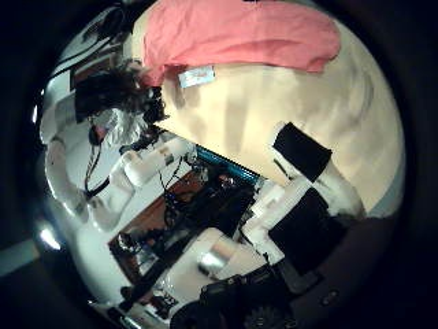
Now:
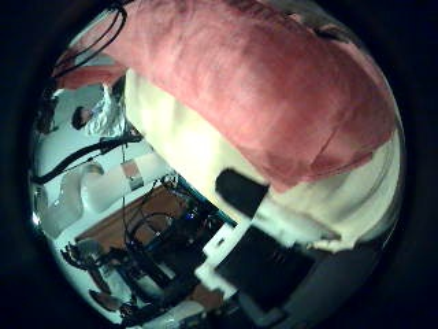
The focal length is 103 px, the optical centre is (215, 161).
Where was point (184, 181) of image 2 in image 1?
[201, 154]
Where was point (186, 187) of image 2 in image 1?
[204, 158]
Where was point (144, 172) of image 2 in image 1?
[173, 151]
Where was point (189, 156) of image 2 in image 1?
[201, 129]
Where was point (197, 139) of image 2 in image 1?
[204, 117]
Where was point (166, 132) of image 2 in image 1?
[184, 120]
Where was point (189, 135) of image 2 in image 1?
[199, 116]
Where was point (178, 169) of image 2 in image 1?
[196, 141]
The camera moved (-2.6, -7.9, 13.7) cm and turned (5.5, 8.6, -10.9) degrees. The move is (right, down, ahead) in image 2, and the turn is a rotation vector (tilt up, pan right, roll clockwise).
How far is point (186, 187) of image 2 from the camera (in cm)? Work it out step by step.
Match in image 1: (204, 158)
Lens distortion: small
Without the rotation = (204, 158) rotated by (-5.5, -8.6, 10.9) degrees = (188, 164)
Parallax in y = 164 - 187 = -23 px
Pixels from centre = 164 - 161 = 3 px
Depth = (focal length · move down - pixels from centre · move ahead) / parallax = (103 · (-7.9) - 3 · 13.7) / (-23) = (-813.7 - 41.1) / (-23) = -854.8 / (-23) = 37.2 cm
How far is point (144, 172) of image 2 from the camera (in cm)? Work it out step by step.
Match in image 1: (173, 151)
Lens distortion: too large to triangulate
Estimated depth ≈ 26.9 cm
